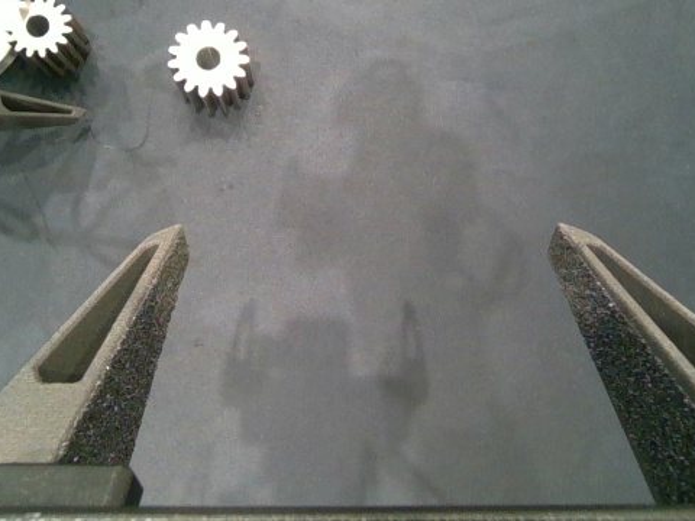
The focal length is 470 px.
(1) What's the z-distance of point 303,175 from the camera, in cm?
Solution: 31.4 centimeters
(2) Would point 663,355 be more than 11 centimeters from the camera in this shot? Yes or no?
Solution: no
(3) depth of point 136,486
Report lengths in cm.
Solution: 6.7 centimeters
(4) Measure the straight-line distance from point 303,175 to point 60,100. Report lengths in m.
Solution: 0.171 meters
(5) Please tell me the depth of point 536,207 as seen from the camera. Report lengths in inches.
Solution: 12.8 inches
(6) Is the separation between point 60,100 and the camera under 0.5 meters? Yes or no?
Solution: yes
